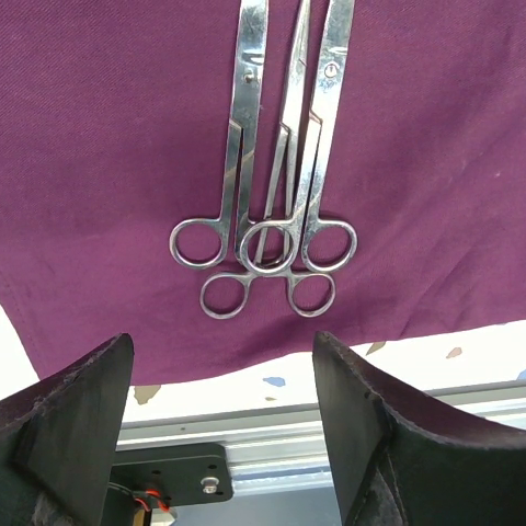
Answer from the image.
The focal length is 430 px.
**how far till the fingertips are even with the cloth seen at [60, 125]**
Approximately 6.7 cm

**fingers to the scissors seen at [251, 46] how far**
Approximately 10.1 cm

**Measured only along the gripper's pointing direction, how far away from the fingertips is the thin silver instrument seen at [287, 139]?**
Approximately 6.8 cm

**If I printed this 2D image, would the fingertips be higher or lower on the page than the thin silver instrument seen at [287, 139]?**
Lower

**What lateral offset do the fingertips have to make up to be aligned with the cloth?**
Left: 6.2 cm

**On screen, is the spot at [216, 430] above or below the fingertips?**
Below

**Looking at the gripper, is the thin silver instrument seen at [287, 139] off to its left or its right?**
Right

